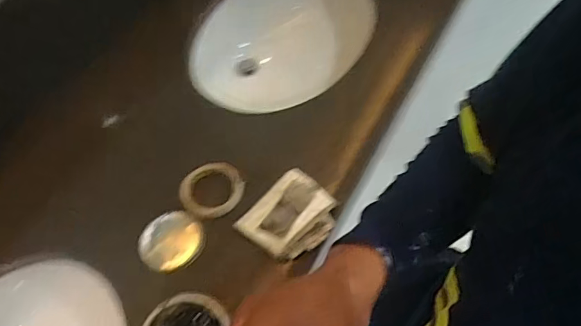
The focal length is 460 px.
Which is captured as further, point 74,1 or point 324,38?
point 324,38

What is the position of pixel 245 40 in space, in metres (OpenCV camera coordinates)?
(-0.110, -0.296, 1.112)

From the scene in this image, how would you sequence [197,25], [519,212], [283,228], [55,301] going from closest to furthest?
[519,212], [283,228], [55,301], [197,25]

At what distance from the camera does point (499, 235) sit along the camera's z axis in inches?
15.96

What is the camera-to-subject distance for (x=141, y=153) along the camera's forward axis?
808 mm

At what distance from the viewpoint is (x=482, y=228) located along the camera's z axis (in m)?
0.408

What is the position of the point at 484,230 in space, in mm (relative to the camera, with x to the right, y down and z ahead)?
(173, 60, 408)

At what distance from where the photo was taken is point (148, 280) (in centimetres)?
77.4

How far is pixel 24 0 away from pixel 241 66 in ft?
1.551

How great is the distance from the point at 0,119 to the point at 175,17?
49.1cm

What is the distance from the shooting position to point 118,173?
0.814m

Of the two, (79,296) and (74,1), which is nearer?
(79,296)

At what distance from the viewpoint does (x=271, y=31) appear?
1.120m

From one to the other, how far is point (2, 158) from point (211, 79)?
1.687ft

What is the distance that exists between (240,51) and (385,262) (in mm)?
875

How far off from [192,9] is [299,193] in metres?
0.584

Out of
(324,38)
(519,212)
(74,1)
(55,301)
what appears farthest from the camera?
(324,38)

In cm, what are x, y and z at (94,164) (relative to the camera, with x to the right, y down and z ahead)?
(-33.7, 0.3, 79.1)

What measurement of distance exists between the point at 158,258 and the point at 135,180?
0.185 meters

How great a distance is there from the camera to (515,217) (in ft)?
1.311

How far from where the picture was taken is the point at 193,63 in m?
1.087

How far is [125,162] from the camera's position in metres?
0.809

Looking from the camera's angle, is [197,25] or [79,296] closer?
[79,296]
